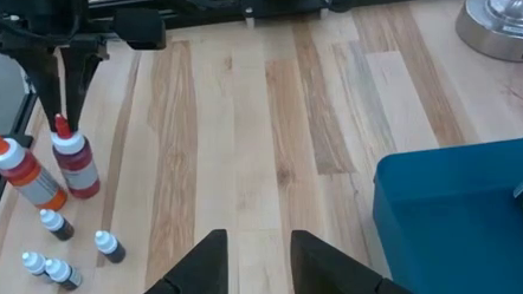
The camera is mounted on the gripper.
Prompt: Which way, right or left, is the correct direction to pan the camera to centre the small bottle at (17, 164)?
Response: left

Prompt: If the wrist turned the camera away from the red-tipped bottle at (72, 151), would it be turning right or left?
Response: right

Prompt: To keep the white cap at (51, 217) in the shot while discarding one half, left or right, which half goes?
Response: right

